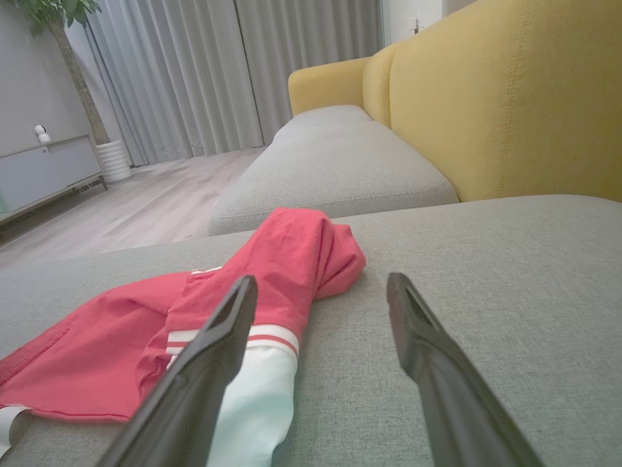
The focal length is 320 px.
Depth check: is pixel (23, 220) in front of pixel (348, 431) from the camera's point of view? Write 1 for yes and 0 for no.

0

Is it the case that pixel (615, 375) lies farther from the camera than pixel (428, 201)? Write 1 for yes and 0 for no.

0

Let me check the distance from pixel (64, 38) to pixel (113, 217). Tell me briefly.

Pixel (64, 38) and pixel (113, 217) are 1950 mm apart.

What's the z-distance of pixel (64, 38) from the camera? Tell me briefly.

Looking through the camera, pixel (64, 38) is about 2865 mm away.

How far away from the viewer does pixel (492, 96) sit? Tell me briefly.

From the lens, pixel (492, 96) is about 563 mm away.

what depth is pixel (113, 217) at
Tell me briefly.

The estimated depth of pixel (113, 217) from the camera is 2114 mm.

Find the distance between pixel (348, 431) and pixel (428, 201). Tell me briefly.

The vector from pixel (348, 431) to pixel (428, 201) has a length of 570 mm.

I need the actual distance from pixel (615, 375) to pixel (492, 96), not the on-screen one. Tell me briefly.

The estimated distance from pixel (492, 96) to pixel (615, 375) is 516 mm.

